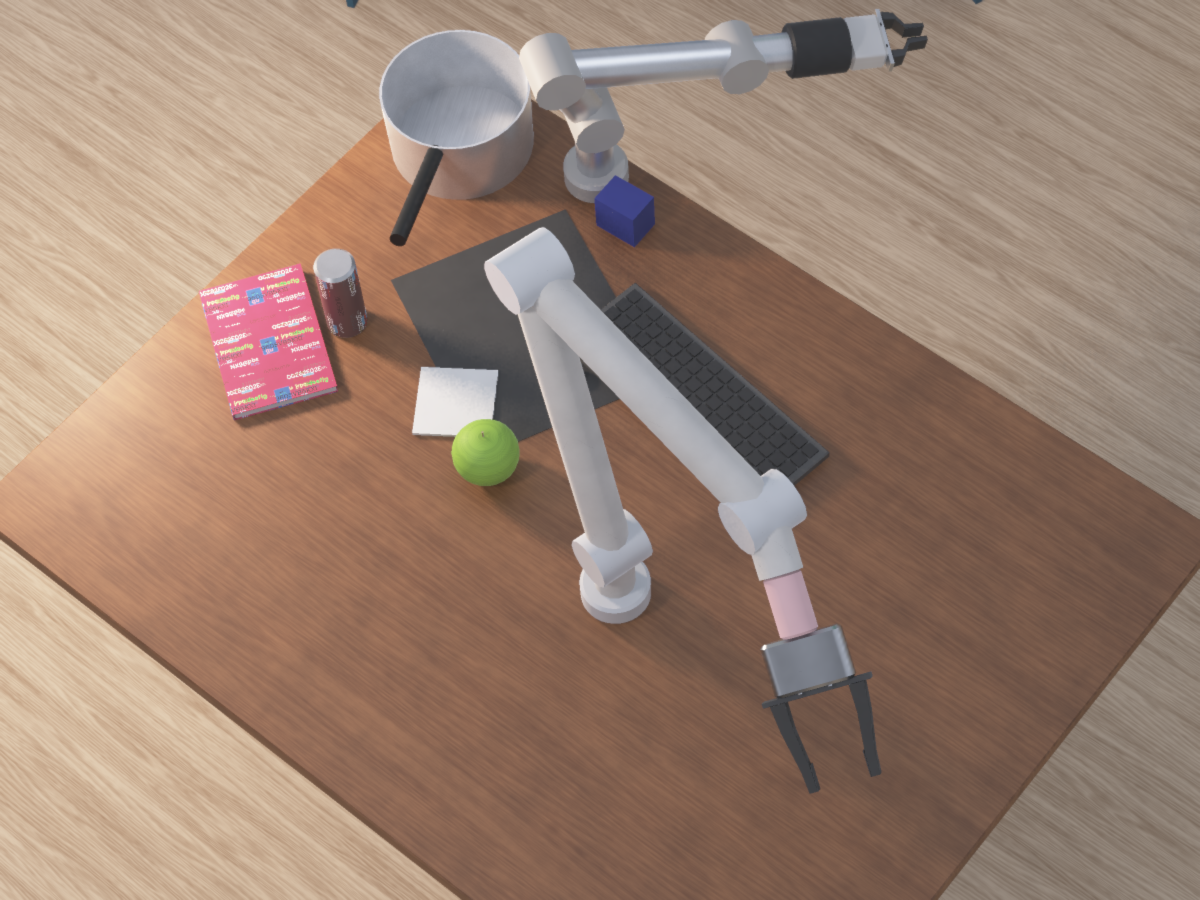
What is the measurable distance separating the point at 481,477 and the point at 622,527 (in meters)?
0.26

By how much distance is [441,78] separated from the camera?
358.4cm

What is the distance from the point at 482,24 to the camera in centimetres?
477.4

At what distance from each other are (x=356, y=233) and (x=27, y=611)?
107.1 centimetres

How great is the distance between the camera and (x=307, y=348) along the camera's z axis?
3382 millimetres

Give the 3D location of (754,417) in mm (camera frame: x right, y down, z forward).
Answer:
(194, -41, 3292)

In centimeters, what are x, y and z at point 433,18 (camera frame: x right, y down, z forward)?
(-30.5, -78.9, 478.7)

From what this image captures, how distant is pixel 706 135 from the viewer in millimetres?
4621

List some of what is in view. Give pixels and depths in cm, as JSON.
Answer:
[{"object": "can", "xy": [340, 292], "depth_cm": 331.0}, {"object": "tile", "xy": [453, 399], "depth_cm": 334.1}]

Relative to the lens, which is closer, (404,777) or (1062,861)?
(404,777)

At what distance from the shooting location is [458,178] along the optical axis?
3.47 metres

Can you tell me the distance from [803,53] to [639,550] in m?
0.76

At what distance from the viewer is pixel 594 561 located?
3054 mm

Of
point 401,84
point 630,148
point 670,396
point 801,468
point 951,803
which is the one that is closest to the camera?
point 670,396

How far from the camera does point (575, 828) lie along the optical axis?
3038 millimetres

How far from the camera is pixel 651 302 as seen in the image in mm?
3392

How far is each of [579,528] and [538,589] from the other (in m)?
0.10

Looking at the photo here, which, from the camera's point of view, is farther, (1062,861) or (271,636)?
(1062,861)
